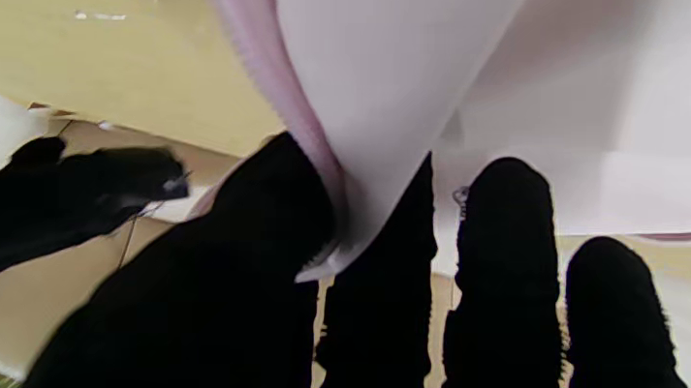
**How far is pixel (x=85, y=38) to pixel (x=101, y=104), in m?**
0.185 metres

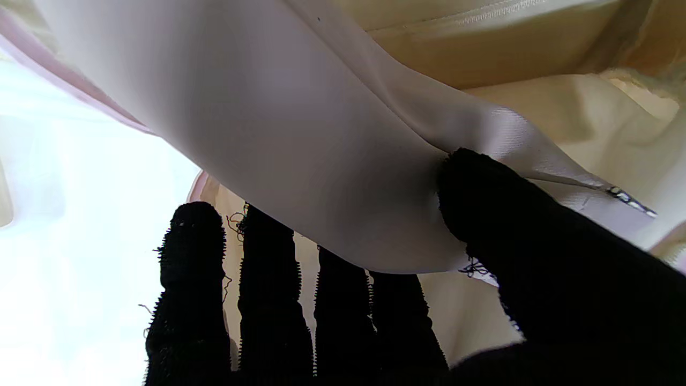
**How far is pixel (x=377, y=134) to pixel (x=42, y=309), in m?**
0.424 metres

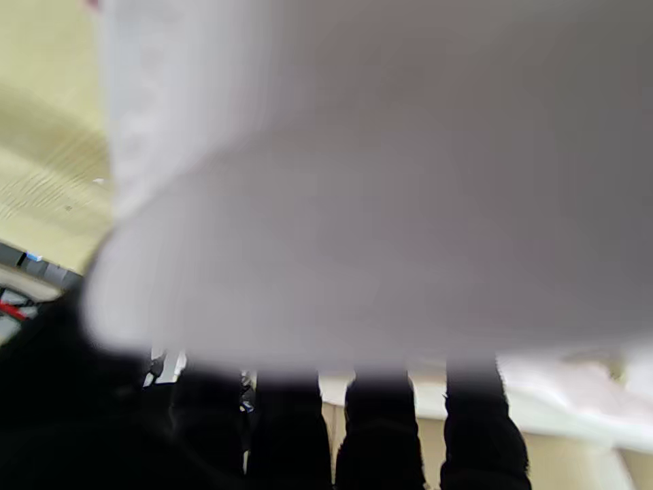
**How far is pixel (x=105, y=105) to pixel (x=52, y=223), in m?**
0.365 metres

